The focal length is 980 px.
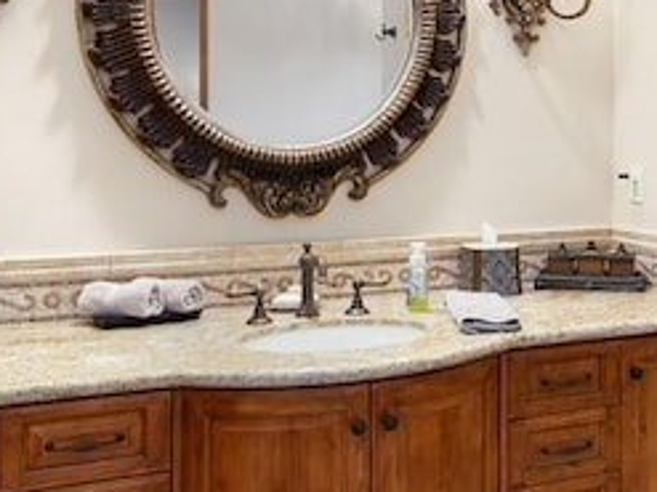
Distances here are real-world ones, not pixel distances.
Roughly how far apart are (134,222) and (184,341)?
49cm

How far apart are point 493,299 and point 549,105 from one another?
82cm

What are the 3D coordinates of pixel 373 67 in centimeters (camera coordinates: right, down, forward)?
(13, -52, 287)

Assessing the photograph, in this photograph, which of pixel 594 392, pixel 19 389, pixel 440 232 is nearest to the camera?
pixel 19 389

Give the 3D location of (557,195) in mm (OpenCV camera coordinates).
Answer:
(745, -162, 3129)

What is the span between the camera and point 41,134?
8.85 feet

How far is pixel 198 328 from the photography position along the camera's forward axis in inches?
102

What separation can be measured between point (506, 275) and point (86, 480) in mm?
1271

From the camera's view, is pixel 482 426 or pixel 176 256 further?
pixel 176 256

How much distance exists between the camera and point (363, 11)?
285 cm

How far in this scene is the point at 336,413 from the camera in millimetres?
2156

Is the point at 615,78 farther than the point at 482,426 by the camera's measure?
Yes

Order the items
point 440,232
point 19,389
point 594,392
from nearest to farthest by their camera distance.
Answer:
point 19,389, point 594,392, point 440,232

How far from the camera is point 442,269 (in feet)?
9.84

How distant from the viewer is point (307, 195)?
287cm

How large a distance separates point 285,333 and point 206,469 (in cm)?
49

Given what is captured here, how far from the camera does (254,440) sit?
216cm

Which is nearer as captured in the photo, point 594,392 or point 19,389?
point 19,389

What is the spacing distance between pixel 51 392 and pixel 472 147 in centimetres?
147

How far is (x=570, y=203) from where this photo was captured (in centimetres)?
314

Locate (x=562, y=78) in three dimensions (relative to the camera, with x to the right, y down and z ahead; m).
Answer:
(0.76, -0.54, 3.09)

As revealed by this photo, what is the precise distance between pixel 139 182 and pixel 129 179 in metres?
0.03

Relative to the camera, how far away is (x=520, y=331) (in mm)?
2409
